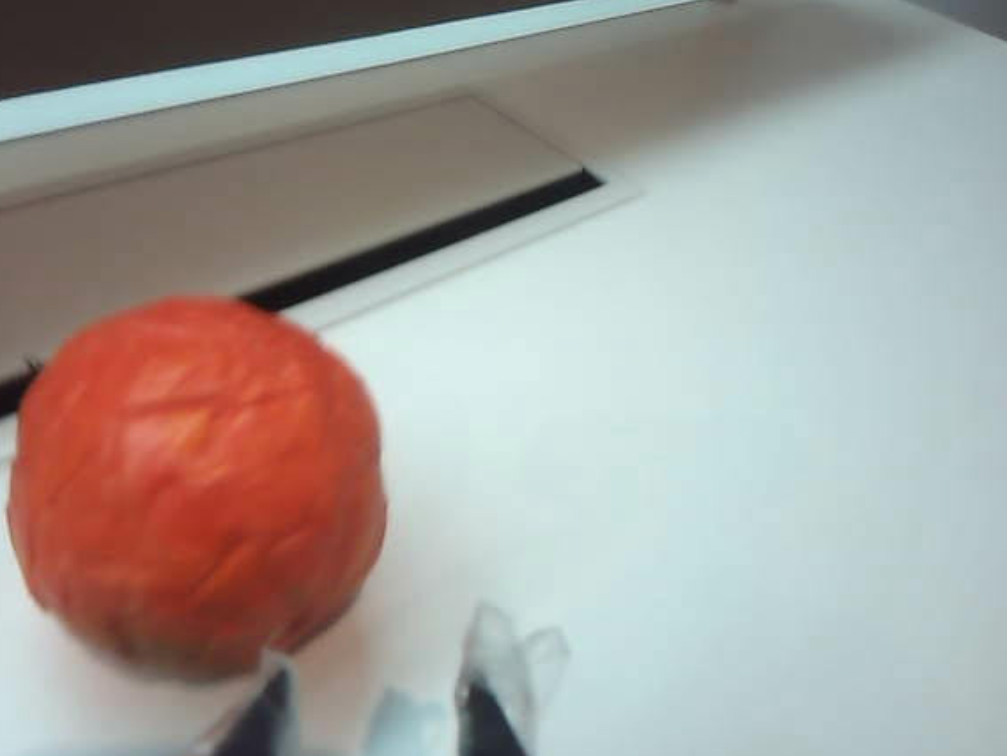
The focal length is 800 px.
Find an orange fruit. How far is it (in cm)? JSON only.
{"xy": [199, 500], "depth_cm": 13.2}
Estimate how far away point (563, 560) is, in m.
0.212
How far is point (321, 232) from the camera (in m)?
0.297
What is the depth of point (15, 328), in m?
0.236
